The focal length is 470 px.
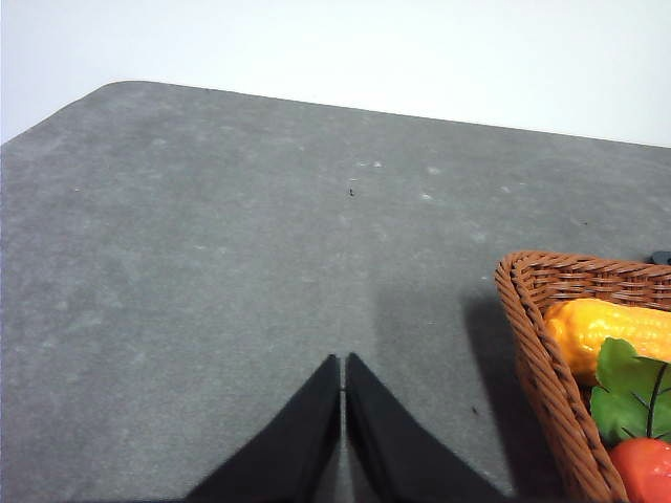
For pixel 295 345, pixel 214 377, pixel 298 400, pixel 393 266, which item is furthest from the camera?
pixel 393 266

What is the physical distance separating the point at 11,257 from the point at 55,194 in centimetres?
9.6

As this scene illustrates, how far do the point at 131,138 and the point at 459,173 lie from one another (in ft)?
1.23

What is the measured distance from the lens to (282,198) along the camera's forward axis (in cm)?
46.0

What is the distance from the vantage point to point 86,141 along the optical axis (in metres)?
0.51

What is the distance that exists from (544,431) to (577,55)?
2.058 ft

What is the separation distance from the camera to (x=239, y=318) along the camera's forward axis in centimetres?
31.2

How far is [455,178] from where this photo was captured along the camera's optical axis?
1.820 feet

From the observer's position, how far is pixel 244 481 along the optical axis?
72mm

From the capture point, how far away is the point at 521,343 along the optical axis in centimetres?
23.4

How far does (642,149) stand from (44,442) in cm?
82.9

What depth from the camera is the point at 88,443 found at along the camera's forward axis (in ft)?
0.74

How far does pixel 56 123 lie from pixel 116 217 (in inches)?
9.33

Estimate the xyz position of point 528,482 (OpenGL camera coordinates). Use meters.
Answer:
(0.090, -0.116, -0.240)

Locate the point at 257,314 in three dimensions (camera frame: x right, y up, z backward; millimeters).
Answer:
(-61, -43, -318)

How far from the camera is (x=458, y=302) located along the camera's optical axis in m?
0.36

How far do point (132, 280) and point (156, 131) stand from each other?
0.29 meters

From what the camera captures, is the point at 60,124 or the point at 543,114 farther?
the point at 543,114

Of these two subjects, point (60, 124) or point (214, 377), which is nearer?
point (214, 377)

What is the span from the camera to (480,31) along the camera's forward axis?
0.67 metres

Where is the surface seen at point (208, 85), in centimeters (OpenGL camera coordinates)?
(-21.2, 24.9, -71.9)

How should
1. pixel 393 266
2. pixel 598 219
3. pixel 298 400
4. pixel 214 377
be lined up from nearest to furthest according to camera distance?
pixel 298 400
pixel 214 377
pixel 393 266
pixel 598 219

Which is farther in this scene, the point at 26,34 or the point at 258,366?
the point at 26,34
